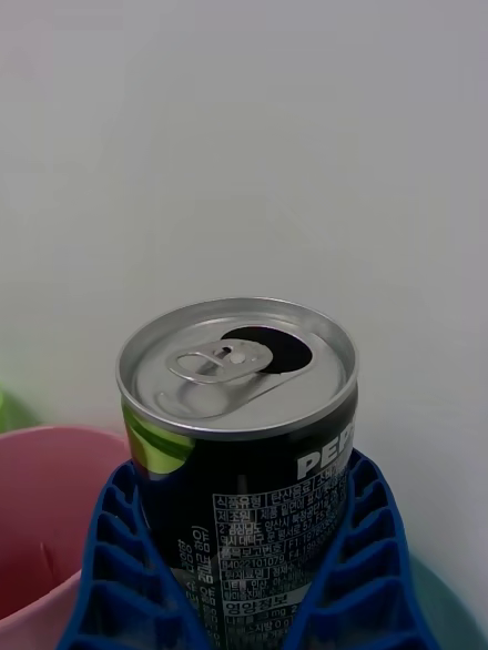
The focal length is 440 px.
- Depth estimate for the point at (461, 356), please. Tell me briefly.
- Looks like 19.2 cm.
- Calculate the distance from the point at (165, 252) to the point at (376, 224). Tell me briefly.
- approx 12.3 cm
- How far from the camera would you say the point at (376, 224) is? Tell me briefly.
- That's 19.3 cm.
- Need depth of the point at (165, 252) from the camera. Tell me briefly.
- Looks like 25.7 cm.
